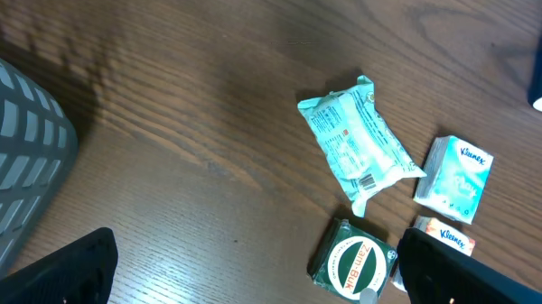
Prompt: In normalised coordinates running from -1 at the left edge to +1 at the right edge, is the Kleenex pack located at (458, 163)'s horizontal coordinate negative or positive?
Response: positive

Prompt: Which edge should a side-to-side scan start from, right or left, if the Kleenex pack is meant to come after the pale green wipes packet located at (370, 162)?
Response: left

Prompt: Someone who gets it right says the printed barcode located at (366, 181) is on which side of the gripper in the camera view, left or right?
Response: right

